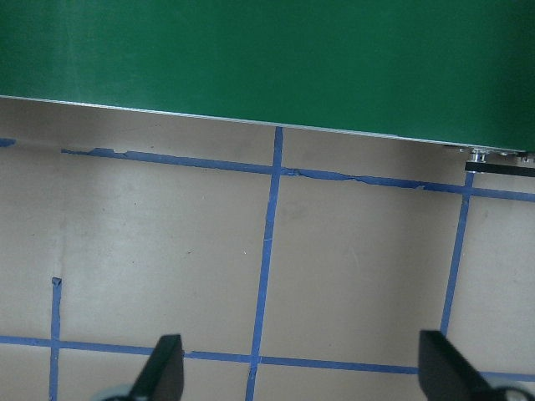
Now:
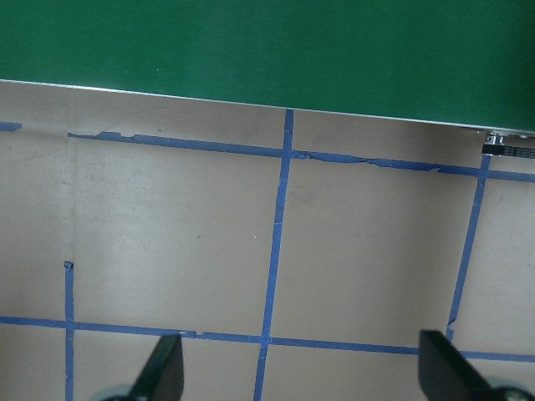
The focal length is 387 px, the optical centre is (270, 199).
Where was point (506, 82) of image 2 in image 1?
[485, 101]
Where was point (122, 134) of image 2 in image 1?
[115, 151]
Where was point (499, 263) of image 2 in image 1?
[486, 280]
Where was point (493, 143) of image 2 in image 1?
[475, 160]
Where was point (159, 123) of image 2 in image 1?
[151, 140]
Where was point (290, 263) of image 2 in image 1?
[280, 280]
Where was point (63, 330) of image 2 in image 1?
[49, 349]
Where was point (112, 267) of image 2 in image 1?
[100, 284]
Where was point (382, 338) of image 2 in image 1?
[373, 357]
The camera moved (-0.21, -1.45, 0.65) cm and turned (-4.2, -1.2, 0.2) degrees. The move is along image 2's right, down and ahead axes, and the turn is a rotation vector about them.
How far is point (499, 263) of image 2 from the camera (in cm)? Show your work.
Same point in image 1: (486, 280)
Lens distortion: small
With the camera's turn undone = (486, 280) rotated by (4.2, 1.2, -0.2) degrees = (494, 251)
Shift in y = 251 - 263 = -12 px
Pixels from centre = 251 - 199 = 52 px
Depth = (focal length × move down - pixels from centre × move ahead) / shift = (387 × (-1.45) - 52 × 0.65) / (-12) = (-561.15 - 33.8) / (-12) = -594.95 / (-12) = 49.6 cm
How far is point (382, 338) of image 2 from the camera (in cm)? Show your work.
Same point in image 1: (373, 357)
Lens distortion: small
With the camera's turn undone = (373, 357) rotated by (4.2, 1.2, -0.2) degrees = (379, 325)
Shift in y = 325 - 338 = -13 px
Pixels from centre = 325 - 199 = 126 px
Depth = (focal length × move down - pixels from centre × move ahead) / shift = (387 × (-1.45) - 126 × 0.65) / (-13) = (-561.15 - 81.9) / (-13) = -643.05 / (-13) = 49.5 cm
